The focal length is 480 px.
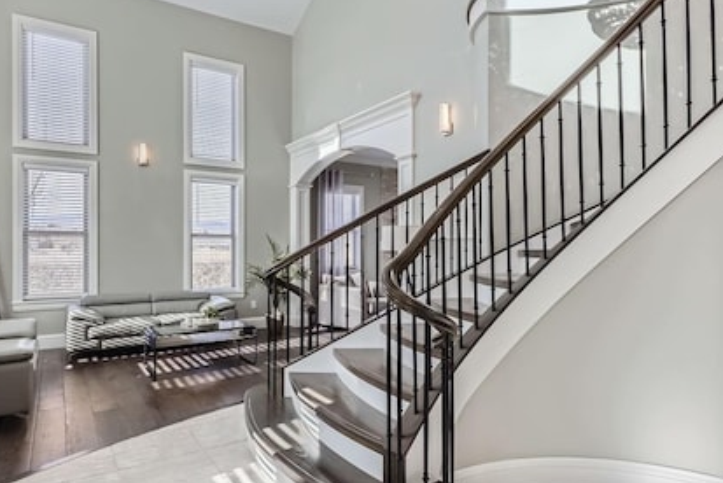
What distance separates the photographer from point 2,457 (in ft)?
9.75

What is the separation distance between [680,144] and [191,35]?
653 cm

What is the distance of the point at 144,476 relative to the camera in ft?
8.99

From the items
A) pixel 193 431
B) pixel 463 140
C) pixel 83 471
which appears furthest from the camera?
pixel 463 140

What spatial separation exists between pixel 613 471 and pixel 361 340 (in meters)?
1.63

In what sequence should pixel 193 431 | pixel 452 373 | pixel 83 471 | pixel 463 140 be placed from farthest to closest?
pixel 463 140 > pixel 193 431 > pixel 83 471 > pixel 452 373

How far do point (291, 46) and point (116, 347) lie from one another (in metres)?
5.10

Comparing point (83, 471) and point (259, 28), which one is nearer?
point (83, 471)

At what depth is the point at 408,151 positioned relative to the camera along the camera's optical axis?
5008 mm

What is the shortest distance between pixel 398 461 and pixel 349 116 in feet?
16.1

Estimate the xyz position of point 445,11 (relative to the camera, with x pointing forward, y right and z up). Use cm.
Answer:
(469, 81, 222)

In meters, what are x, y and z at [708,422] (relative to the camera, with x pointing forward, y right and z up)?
(2.29, 1.68, -0.88)

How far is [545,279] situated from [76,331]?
200 inches

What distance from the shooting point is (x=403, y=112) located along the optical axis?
5.08 meters

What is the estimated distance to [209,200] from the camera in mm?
7036

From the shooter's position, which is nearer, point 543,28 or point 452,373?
point 452,373

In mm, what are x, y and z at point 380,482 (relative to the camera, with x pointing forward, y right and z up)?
(2228, 91, -1124)

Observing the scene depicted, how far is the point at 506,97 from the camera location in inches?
155

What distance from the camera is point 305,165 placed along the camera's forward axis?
7196 millimetres

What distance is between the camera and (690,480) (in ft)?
7.66

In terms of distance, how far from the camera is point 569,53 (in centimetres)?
376

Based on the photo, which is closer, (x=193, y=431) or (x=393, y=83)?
(x=193, y=431)

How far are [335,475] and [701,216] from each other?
2.14 meters
